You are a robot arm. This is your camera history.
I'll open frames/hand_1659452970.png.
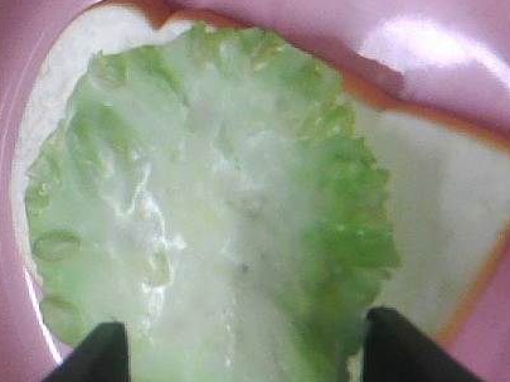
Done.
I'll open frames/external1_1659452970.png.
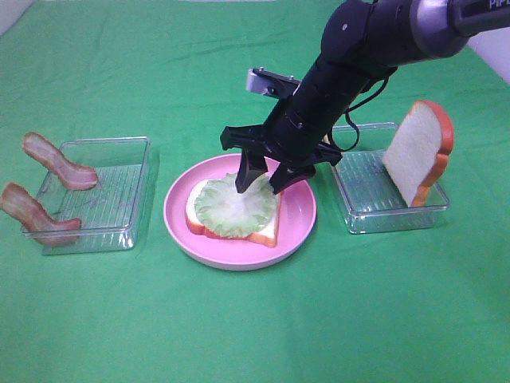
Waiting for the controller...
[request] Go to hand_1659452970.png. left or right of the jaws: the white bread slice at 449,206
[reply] right
